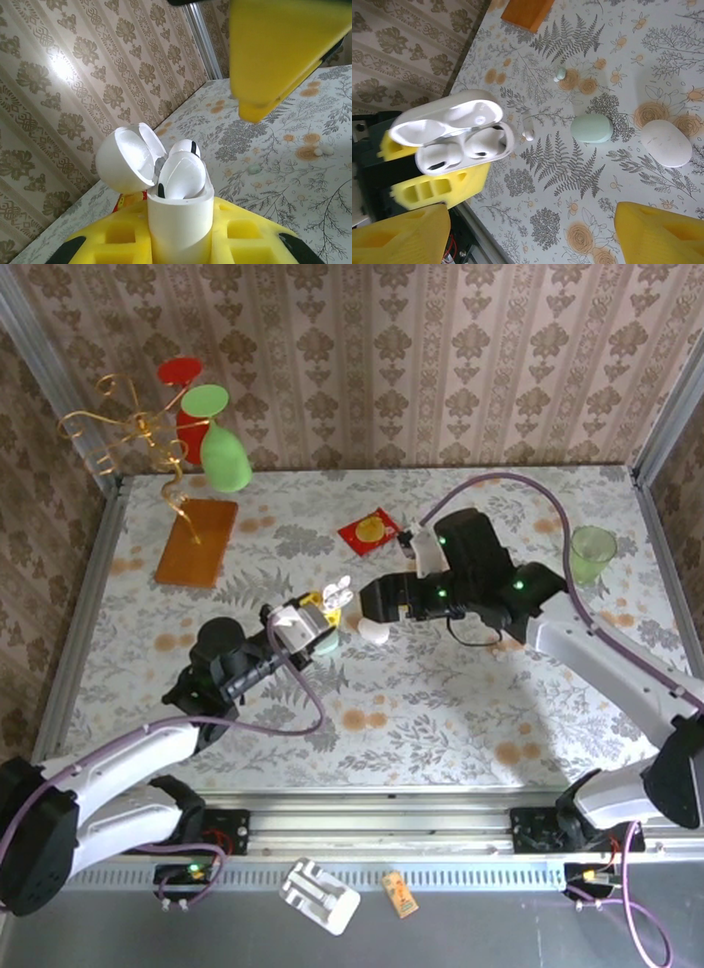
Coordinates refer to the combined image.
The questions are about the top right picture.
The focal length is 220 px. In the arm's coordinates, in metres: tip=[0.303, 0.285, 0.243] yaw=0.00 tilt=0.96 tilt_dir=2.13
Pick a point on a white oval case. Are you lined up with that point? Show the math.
White oval case: at (666, 143)
Going straight down, the gripper lands at: (641, 205)
Error right in the image ≈ 0.043 m
Error up in the image ≈ 0.066 m
Image right, in the arm's axes = (cos(yaw), sin(yaw)) = (cos(0.00), sin(0.00)) = (1.000, 0.000)
Image up, in the arm's axes = (-sin(yaw), cos(yaw)) = (0.000, 1.000)
Move = error right * image right + error up * image up = 0.043 * (1.000, 0.000) + 0.066 * (0.000, 1.000) = (0.043, 0.066) m
Target = tip + move = (0.303, 0.285) + (0.043, 0.066) = (0.346, 0.351) m
Length of the move = sqrt(0.043^2 + 0.066^2) = 0.079 m
Lined up (within 0.02 m)? 0.079 >= 0.02, so no
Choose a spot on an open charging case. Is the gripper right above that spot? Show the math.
Open charging case: at (456, 137)
Going straight down, the gripper lands at: (641, 205)
Error right in the image ≈ -0.042 m
Error up in the image ≈ 0.039 m
Image right, in the arm's axes = (cos(yaw), sin(yaw)) = (cos(0.00), sin(0.00)) = (1.000, 0.000)
Image up, in the arm's axes = (-sin(yaw), cos(yaw)) = (0.000, 1.000)
Move = error right * image right + error up * image up = -0.042 * (1.000, 0.000) + 0.039 * (0.000, 1.000) = (-0.042, 0.039) m
Target = tip + move = (0.303, 0.285) + (-0.042, 0.039) = (0.261, 0.324) m
Length of the move = sqrt((-0.042)^2 + 0.039^2) = 0.057 m
Lined up (within 0.02 m)? 0.057 >= 0.02, so no
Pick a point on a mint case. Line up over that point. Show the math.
Mint case: at (593, 128)
Going straight down, the gripper lands at: (641, 205)
Error right in the image ≈ -0.040 m
Error up in the image ≈ 0.103 m
Image right, in the arm's axes = (cos(yaw), sin(yaw)) = (cos(0.00), sin(0.00)) = (1.000, 0.000)
Image up, in the arm's axes = (-sin(yaw), cos(yaw)) = (0.000, 1.000)
Move = error right * image right + error up * image up = -0.040 * (1.000, 0.000) + 0.103 * (0.000, 1.000) = (-0.040, 0.103) m
Target = tip + move = (0.303, 0.285) + (-0.040, 0.103) = (0.263, 0.388) m
Length of the move = sqrt((-0.040)^2 + 0.103^2) = 0.110 m
Lined up to begin with (within 0.02 m)? 0.110 >= 0.02, so no
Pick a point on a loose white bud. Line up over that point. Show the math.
Loose white bud: at (528, 132)
Going straight down, the gripper lands at: (641, 205)
Error right in the image ≈ -0.168 m
Error up in the image ≈ 0.130 m
Image right, in the arm's axes = (cos(yaw), sin(yaw)) = (cos(0.00), sin(0.00)) = (1.000, 0.000)
Image up, in the arm's axes = (-sin(yaw), cos(yaw)) = (0.000, 1.000)
Move = error right * image right + error up * image up = -0.168 * (1.000, 0.000) + 0.130 * (0.000, 1.000) = (-0.168, 0.130) m
Target = tip + move = (0.303, 0.285) + (-0.168, 0.130) = (0.135, 0.415) m
Length of the move = sqrt((-0.168)^2 + 0.130^2) = 0.212 m
Lined up to begin with (within 0.02 m)? 0.212 >= 0.02, so no
